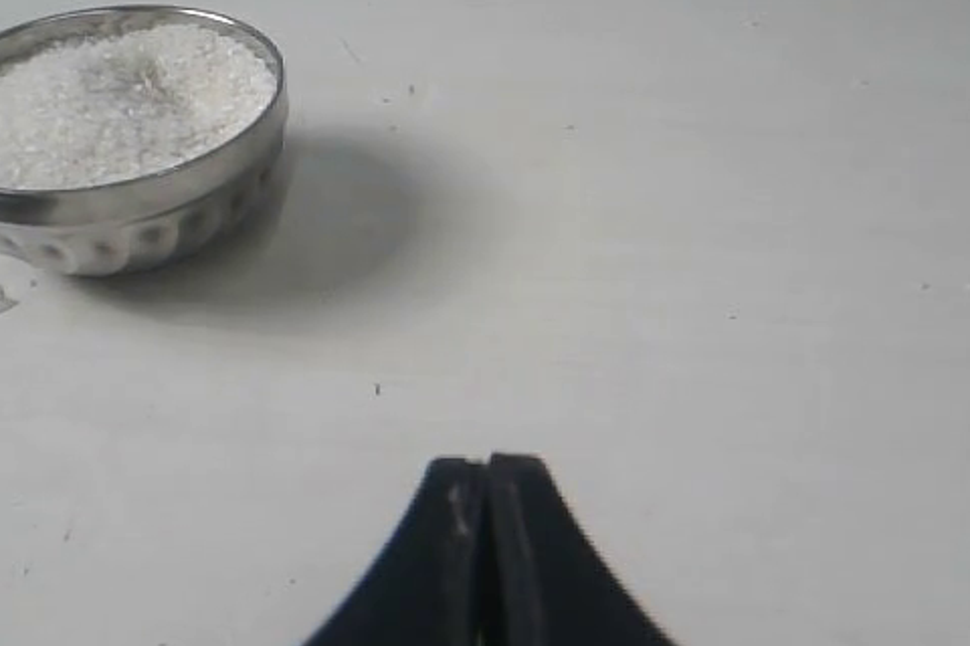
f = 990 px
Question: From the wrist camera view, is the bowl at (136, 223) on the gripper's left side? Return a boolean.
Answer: true

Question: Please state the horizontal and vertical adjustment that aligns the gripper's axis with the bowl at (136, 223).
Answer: left by 12.2 cm / down by 3.8 cm

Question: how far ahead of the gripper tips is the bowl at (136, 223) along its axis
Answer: 23.4 cm

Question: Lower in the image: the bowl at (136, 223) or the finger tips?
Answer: the finger tips

